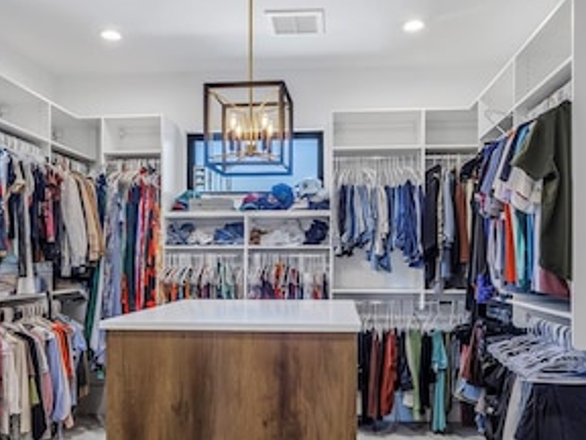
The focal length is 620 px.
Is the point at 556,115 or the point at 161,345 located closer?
the point at 161,345

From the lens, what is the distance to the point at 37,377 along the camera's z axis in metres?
3.60

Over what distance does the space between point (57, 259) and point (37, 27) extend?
5.06ft

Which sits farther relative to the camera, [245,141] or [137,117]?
[137,117]

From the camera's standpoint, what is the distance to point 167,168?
481cm

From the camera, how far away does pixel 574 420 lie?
2.46 metres

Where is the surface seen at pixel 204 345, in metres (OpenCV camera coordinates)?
(-0.32, 0.46, 2.20)

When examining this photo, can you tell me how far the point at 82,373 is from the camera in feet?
13.7

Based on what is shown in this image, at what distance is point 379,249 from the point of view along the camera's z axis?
179 inches

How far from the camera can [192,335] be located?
221 centimetres

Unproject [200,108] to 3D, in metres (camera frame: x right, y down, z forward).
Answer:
(-0.76, -0.88, 5.20)

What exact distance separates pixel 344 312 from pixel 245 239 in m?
2.22

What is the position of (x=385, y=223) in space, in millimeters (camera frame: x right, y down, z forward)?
(673, 42, 4561)

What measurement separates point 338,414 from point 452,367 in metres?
2.49

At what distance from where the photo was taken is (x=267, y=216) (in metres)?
4.83

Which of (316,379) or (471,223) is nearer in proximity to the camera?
(316,379)

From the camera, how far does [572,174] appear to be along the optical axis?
103 inches

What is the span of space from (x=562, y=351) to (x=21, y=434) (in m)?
3.00

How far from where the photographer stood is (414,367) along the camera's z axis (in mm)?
4331

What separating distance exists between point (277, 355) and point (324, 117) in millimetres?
3222

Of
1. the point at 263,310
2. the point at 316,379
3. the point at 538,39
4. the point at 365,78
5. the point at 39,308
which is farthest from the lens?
the point at 365,78

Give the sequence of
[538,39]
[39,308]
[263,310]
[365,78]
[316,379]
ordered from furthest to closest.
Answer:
[365,78], [39,308], [538,39], [263,310], [316,379]

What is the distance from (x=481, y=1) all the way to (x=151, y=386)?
9.85 feet
